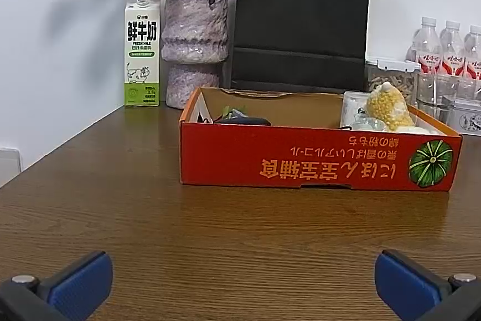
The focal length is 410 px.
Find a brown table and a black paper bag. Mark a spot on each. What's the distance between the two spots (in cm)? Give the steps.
Brown table: pixel (248, 224), depth ~ 37.8 cm
Black paper bag: pixel (301, 19), depth ~ 76.1 cm
Difference in the image plane ~ 33.6 cm
Depth difference = 76.1 - 37.8 = 38.3 cm
Total distance = sqrt(difference in the image plane**2 + depth difference**2) = sqrt(33.6**2 + 38.3**2) = 50.9 cm
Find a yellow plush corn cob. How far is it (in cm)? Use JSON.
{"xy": [387, 111], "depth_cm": 53.1}
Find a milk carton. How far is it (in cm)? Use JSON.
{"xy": [141, 50], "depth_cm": 80.8}
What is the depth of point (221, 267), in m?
0.312
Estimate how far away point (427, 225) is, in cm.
38.7
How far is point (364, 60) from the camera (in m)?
0.762
